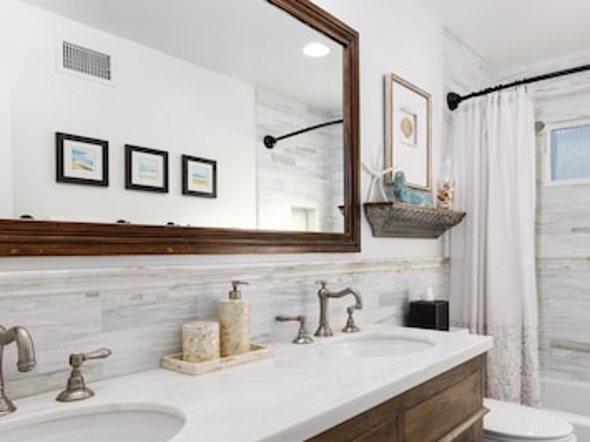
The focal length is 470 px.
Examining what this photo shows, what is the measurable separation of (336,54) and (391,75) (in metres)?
0.39

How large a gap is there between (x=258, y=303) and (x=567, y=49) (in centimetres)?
254

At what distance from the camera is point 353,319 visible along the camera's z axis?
187 cm

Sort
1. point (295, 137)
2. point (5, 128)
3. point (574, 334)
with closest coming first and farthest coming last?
point (5, 128) → point (295, 137) → point (574, 334)

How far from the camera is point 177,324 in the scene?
1373 mm

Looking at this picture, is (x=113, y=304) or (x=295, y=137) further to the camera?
(x=295, y=137)

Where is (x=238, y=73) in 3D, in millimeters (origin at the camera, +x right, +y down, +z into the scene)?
(-166, -461, 1595)

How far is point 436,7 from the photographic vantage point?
2464 millimetres

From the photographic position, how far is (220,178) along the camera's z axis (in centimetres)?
150

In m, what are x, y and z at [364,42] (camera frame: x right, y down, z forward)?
(0.32, -0.77, 2.09)

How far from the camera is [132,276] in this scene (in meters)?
1.29

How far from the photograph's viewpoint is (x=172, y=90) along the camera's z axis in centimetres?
142

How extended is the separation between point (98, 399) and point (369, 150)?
1.44 m

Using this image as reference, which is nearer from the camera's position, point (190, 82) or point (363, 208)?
point (190, 82)

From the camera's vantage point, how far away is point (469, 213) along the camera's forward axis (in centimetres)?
262

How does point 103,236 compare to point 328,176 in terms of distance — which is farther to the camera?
point 328,176

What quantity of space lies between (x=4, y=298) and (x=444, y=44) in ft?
7.99

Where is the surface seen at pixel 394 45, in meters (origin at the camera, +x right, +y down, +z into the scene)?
(0.49, -0.83, 2.27)

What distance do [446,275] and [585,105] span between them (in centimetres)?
142

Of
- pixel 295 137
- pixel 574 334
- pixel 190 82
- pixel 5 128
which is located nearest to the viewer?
pixel 5 128

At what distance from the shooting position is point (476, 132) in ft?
8.62

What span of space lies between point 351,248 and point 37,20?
48.1 inches

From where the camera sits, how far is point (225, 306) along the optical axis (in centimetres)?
140
